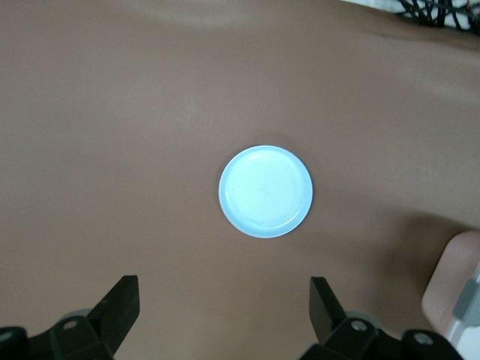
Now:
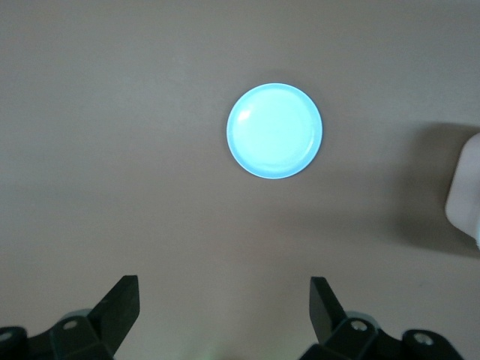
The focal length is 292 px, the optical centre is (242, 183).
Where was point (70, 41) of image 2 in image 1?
[89, 69]
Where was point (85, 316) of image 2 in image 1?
on the gripper
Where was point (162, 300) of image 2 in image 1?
hidden
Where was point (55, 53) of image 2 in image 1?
[73, 77]
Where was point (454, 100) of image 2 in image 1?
[446, 194]
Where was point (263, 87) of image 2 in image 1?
[263, 147]
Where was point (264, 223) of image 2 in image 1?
[240, 276]
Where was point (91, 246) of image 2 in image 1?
[69, 264]
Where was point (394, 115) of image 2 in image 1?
[385, 197]
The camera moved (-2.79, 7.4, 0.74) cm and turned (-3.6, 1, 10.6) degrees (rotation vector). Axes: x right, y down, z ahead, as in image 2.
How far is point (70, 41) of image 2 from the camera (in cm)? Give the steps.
In image 1: (89, 69)
Lens distortion: small
Corrected for the turn = (89, 69) rotated by (3.6, -1, -10.6) degrees = (58, 78)
Disparity in y = 78 - 41 = 37 px
Pixels from centre = 78 - 183 = -105 px
Depth = (focal length · move down - pixels from centre · move ahead) / disparity = (292 · 7.4 - (-105) · 0.74) / 37 = (2160.8 - (-77.7)) / 37 = 2238.5 / 37 = 60.5 cm
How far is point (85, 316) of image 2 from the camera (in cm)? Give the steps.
In image 1: it moves with the camera, so can't triangulate
Depth ≈ 11.4 cm
